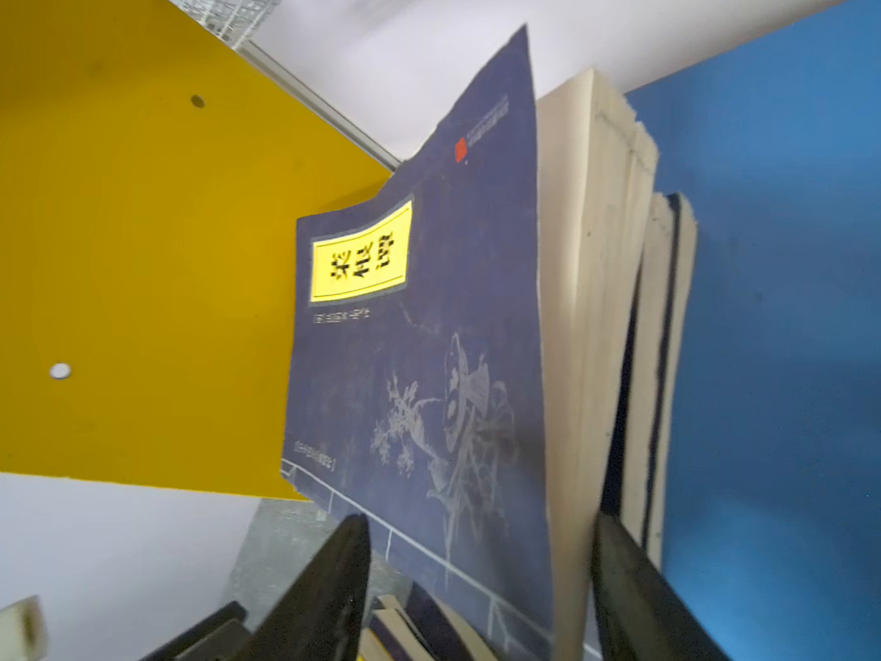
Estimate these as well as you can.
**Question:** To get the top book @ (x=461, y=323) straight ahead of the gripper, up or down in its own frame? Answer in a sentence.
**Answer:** In the gripper's own frame, the vertical direction toward the top book @ (x=461, y=323) is up.

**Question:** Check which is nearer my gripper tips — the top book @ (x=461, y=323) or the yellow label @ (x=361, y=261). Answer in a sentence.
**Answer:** When the top book and the yellow label @ (x=361, y=261) are compared by distance to the fingertips, the closer is the top book.

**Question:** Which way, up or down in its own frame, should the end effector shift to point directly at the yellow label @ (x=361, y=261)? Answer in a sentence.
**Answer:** In the gripper frame, the vertical direction toward the yellow label @ (x=361, y=261) is up.

